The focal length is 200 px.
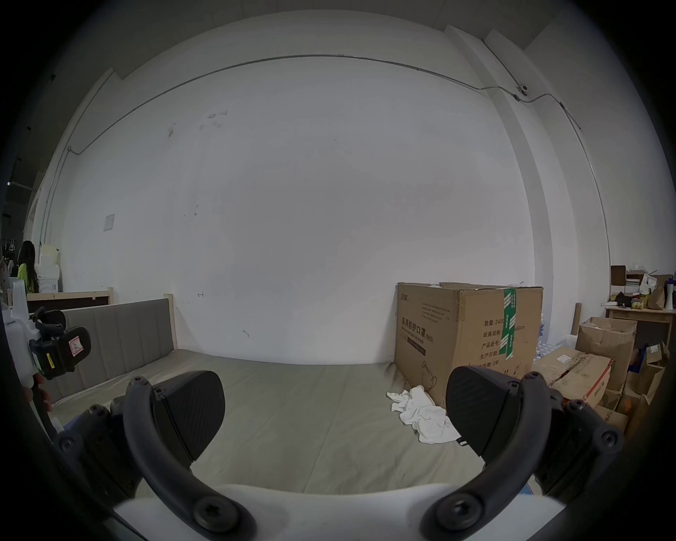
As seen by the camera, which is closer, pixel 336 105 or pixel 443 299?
pixel 443 299

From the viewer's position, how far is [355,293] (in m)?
1.15

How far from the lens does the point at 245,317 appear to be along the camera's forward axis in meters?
1.11

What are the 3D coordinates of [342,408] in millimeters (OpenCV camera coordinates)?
(15, 543, 673)

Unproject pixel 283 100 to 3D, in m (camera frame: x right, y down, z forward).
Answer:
(-0.431, -1.341, 1.159)

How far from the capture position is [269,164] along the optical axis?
1145mm

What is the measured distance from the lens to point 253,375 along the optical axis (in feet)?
2.92

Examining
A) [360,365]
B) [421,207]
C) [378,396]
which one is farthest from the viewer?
[421,207]

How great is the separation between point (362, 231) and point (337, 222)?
15.4 cm

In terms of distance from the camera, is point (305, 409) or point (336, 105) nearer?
point (305, 409)

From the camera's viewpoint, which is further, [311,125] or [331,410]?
[311,125]

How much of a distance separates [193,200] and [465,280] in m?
1.96

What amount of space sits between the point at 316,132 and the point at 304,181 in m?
0.41

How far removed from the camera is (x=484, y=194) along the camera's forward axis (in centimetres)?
120.3

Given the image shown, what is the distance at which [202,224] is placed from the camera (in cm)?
111.4

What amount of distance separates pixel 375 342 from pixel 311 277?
546 millimetres

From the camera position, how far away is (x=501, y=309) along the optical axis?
0.56m

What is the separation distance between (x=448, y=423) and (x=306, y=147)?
5.260ft

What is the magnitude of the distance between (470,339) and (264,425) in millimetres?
762

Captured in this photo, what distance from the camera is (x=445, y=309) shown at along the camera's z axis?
2.082 feet

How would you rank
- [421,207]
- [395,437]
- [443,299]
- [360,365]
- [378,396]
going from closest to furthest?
[395,437]
[443,299]
[378,396]
[360,365]
[421,207]

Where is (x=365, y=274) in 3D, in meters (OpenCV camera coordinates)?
(0.162, 0.021, 1.155)

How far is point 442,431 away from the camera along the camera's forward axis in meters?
0.44
